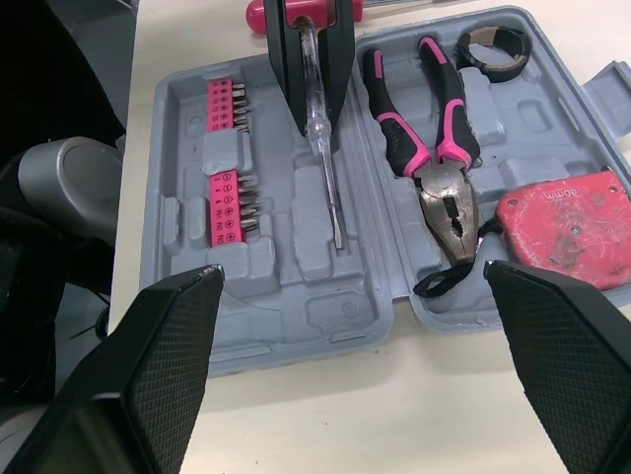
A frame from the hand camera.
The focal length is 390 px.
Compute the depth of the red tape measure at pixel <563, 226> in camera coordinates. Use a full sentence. In this image, the depth of the red tape measure at pixel <563, 226> is roughly 17.7 centimeters.
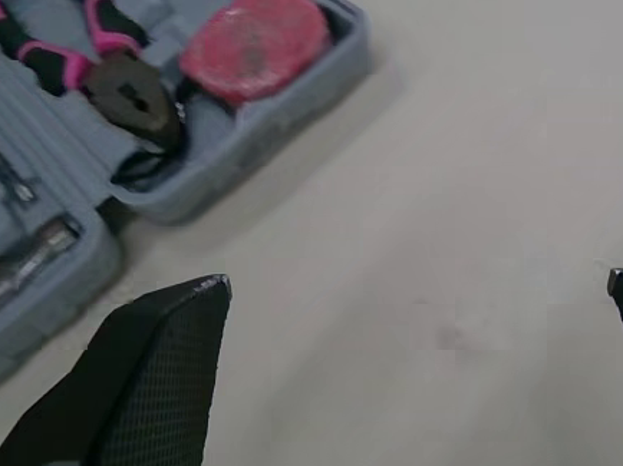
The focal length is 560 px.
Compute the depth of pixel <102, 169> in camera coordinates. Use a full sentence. In this image, the depth of pixel <102, 169> is roughly 22.0 centimeters.
